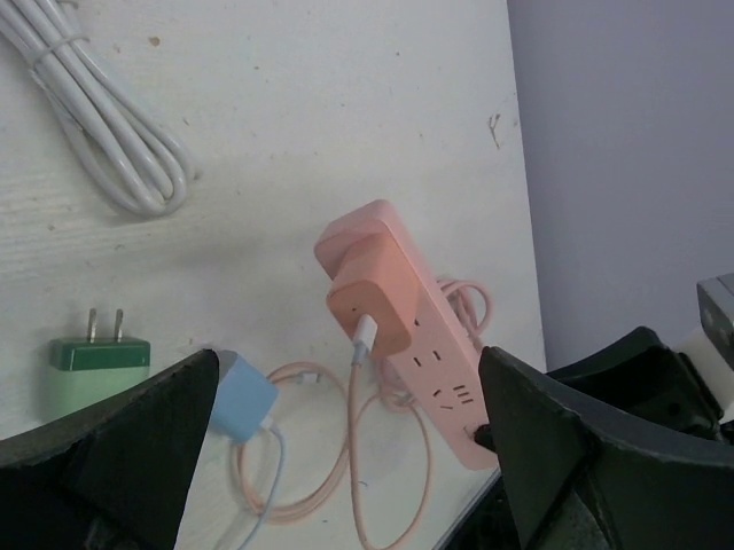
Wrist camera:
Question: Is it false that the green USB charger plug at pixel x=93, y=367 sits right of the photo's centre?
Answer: yes

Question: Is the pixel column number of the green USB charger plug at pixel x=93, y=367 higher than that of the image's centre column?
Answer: no

